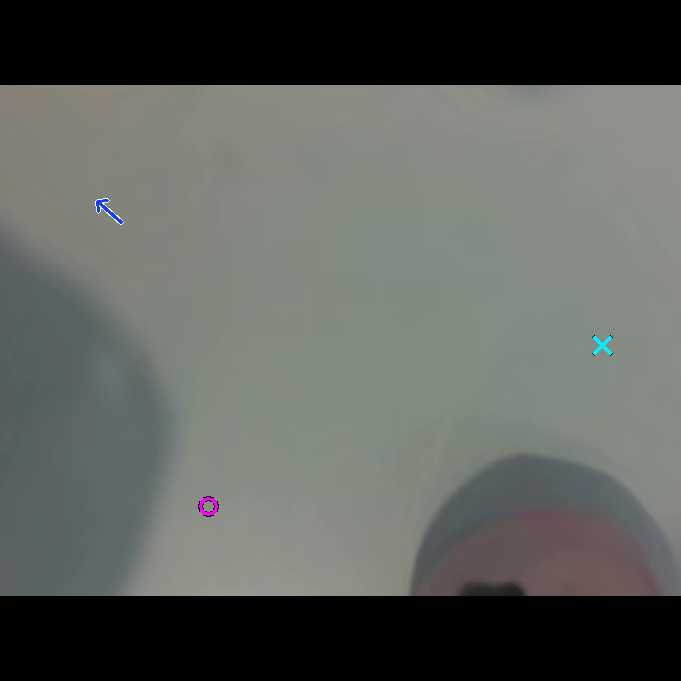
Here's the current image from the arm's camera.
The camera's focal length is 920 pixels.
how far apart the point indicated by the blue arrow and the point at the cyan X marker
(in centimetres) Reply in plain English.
Straight line: 13.5 centimetres.

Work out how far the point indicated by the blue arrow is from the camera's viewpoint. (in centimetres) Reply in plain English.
24.2 centimetres.

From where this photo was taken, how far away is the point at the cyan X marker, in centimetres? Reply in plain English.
The point at the cyan X marker sits about 23.7 centimetres away.

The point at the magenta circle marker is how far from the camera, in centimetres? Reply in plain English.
Roughly 24.2 centimetres from the viewpoint.

